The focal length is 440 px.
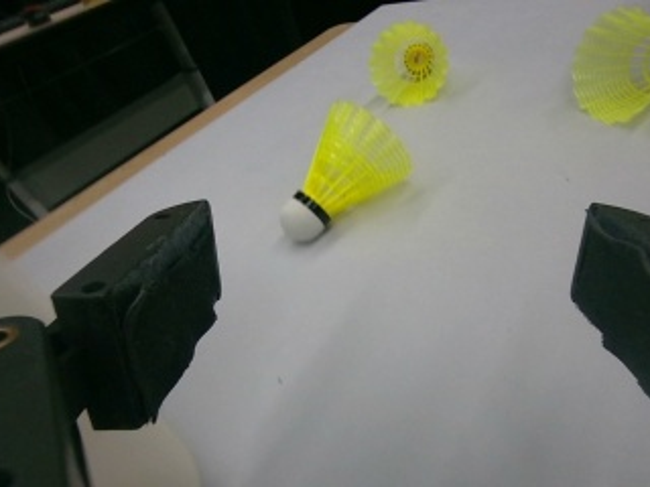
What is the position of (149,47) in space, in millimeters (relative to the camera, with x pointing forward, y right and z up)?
(1712, -653, 735)

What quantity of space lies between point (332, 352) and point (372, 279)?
1.83 inches

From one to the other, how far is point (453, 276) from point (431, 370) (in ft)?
0.173

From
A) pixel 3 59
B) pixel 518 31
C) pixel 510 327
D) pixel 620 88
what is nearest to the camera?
pixel 510 327

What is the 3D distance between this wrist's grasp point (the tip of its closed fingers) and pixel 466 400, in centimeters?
8.7

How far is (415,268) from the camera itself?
225 millimetres

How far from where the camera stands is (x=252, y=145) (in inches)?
16.04

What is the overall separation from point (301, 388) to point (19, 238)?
382 millimetres

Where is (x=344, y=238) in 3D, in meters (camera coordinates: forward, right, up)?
(0.263, 0.012, 0.003)

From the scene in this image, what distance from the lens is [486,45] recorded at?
0.419m

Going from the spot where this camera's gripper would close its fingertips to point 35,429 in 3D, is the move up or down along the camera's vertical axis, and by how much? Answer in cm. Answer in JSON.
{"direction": "down", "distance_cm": 1.9}

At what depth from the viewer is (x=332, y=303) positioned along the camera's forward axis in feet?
0.742

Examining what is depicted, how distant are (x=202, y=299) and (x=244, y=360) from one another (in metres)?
0.130

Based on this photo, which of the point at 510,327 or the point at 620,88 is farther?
the point at 620,88

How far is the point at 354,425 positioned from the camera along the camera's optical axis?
6.81 inches

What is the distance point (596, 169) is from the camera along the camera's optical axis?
0.237 meters

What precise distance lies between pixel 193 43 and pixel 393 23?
1.463m

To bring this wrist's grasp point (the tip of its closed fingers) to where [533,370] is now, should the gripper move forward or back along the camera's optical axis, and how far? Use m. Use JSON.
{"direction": "forward", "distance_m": 0.054}

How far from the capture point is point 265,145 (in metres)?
0.399

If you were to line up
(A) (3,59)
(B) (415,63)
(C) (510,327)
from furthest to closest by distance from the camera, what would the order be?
(A) (3,59)
(B) (415,63)
(C) (510,327)

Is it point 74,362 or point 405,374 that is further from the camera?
point 405,374

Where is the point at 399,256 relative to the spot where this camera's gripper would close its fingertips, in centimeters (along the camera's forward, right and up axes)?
(12.6, 2.0, -0.5)

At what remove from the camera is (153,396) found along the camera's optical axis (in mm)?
78

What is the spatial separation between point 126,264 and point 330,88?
0.416 metres

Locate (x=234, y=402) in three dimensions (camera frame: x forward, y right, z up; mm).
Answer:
(200, -40, -71)

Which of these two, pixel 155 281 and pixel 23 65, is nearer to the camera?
pixel 155 281

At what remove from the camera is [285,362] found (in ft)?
0.682
